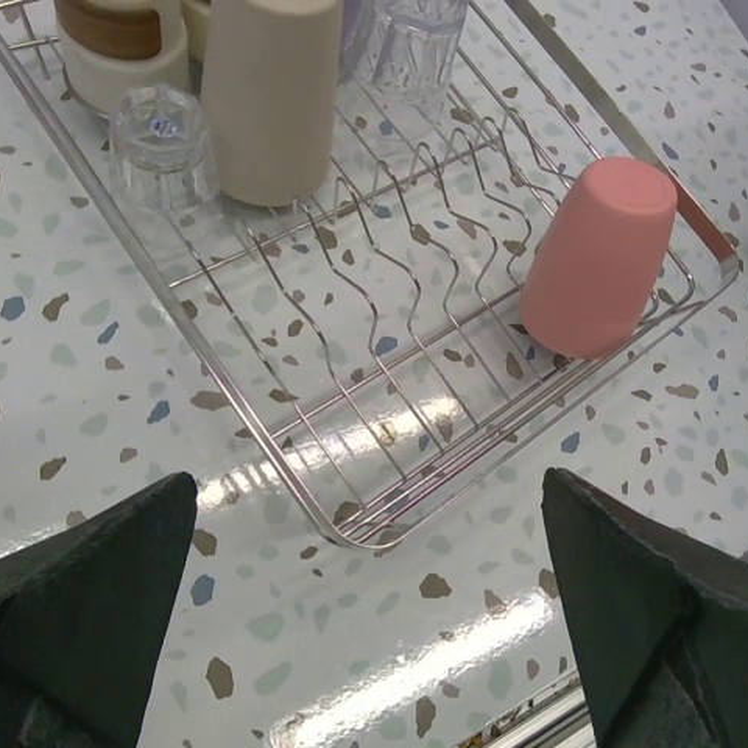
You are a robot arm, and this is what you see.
- How far left or right should I steer the arm to line up with the dish rack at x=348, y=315? Use a full sentence.
- Relative to the jaws, the side-to-side position of the dish rack is 0.028 metres to the left.
- The gripper tips — how far from the salmon-pink cup? Use a full sentence.
- The gap between the jaw tips and the salmon-pink cup is about 0.237 metres.
- Report the distance the dish rack lies ahead of the fingertips along the gripper's heading. Use a full sentence.
- Along where the gripper points, the separation between its tips and the dish rack is 0.225 metres.
